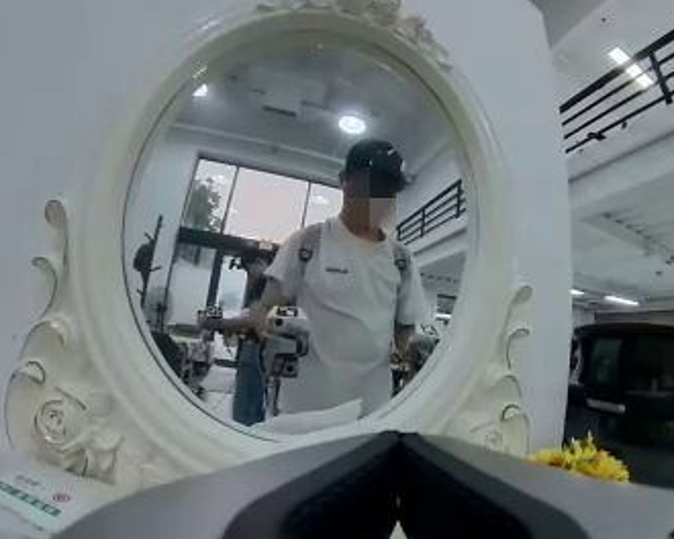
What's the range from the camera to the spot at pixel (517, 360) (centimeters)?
Looks like 37.7 centimeters.
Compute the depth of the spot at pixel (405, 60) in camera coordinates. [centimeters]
Looks like 42.8 centimeters.
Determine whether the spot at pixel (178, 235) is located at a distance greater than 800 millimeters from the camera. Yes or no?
No
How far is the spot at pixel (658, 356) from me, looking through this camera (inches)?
14.2 inches, roughly.
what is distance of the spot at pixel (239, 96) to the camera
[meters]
It's roughly 0.397 meters from the lens.
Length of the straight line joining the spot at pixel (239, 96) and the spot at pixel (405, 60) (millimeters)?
Just about 255 millimeters.
